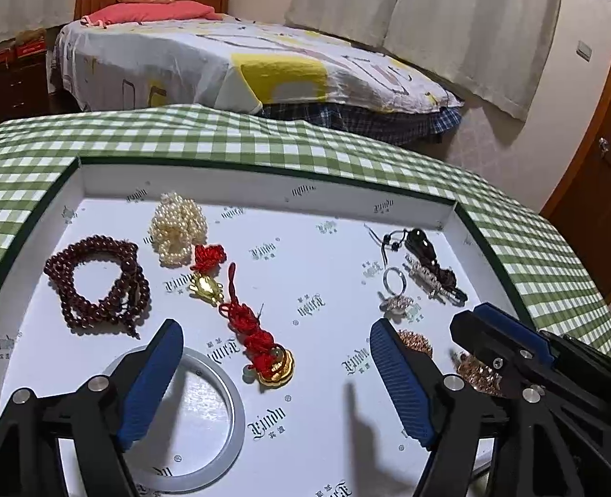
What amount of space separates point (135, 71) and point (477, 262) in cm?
75.3

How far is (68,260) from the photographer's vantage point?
0.14 metres

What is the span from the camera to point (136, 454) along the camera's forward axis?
3.42 inches

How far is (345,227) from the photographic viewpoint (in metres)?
0.23

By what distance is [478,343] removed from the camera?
121 mm

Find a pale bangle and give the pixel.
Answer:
(225, 446)

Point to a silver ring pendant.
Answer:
(395, 291)

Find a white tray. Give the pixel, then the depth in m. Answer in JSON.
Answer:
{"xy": [325, 480], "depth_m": 0.103}

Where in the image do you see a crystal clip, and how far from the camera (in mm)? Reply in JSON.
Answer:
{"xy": [424, 278], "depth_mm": 206}

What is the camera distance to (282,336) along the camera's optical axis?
153 mm

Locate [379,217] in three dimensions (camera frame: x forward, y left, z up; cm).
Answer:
(25.1, -6.5, 2.7)

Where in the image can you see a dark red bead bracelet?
(100, 283)

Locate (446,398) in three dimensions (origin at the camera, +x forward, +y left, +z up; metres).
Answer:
(0.069, -0.041, -0.042)

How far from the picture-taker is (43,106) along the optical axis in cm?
115.4

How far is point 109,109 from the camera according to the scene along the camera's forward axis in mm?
698

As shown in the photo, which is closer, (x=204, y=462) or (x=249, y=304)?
(x=204, y=462)

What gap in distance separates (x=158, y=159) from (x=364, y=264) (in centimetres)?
16.6

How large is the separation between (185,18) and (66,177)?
2008mm

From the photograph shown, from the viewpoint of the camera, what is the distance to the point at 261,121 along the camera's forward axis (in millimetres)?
401

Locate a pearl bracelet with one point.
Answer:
(179,231)

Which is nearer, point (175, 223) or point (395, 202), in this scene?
point (175, 223)

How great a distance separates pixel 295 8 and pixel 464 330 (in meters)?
2.25

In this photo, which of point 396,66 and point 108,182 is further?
point 396,66
